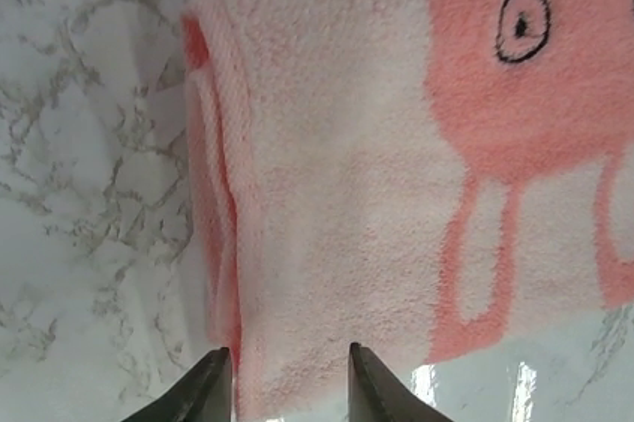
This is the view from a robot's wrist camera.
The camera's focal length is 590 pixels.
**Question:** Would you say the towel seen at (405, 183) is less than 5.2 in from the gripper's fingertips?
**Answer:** Yes

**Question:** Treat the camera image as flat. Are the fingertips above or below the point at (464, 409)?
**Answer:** Above

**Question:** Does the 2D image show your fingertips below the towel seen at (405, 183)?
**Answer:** Yes

